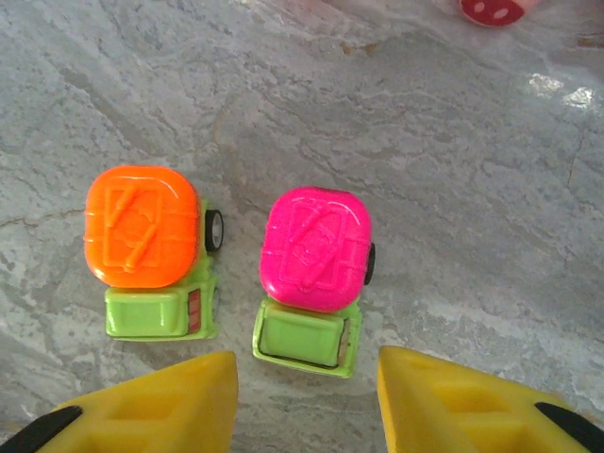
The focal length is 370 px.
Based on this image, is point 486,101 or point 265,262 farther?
point 486,101

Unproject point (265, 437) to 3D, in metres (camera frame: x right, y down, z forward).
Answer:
(-0.012, 0.067, 0.116)

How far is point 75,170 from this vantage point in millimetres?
123

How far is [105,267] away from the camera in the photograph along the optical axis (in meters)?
0.084

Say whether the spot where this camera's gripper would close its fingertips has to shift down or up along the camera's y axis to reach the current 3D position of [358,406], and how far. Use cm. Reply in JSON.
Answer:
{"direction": "down", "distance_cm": 2.1}

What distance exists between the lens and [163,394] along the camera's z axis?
7.1 centimetres

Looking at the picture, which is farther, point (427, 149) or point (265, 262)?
point (427, 149)

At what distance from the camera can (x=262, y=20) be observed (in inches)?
4.80

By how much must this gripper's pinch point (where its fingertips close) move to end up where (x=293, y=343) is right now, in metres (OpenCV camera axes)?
(-0.004, -0.005, 0.004)

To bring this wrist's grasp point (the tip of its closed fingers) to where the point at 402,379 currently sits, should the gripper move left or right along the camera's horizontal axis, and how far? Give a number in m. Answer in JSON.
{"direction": "right", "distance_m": 0.019}

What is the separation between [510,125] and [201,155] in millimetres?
100

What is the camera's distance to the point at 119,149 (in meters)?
0.123

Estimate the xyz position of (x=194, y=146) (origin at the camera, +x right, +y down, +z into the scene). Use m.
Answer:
(-0.036, -0.026, 0.121)

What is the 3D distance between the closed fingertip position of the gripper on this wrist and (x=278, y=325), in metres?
0.013

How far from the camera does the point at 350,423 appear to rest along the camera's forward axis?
114mm

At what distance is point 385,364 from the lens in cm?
8.4

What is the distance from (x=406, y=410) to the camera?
69 mm

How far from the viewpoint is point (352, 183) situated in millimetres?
118

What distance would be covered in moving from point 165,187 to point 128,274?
22 mm

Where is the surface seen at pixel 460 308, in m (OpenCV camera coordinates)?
(0.049, 0.025, 0.114)

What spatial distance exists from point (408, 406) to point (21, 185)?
13.7 centimetres

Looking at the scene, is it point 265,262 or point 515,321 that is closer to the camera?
point 265,262

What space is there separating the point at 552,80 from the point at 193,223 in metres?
0.118

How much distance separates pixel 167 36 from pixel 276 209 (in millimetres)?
79

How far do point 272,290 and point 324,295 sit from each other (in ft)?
0.040
